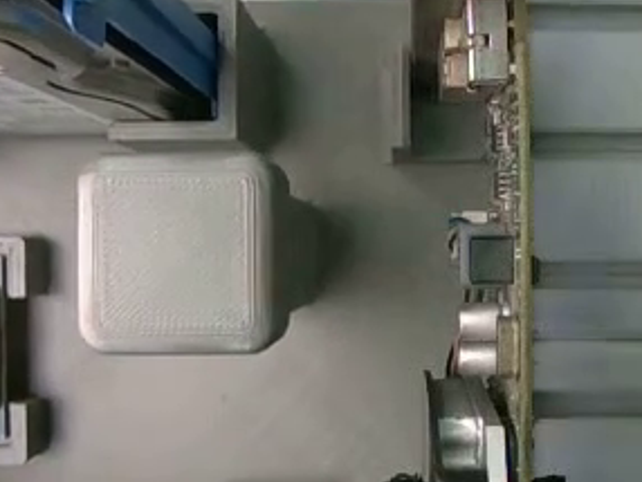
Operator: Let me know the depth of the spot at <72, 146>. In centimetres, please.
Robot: 27.3 centimeters
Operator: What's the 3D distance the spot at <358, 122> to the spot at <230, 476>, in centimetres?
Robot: 11.3 centimeters
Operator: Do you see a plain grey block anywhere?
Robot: yes
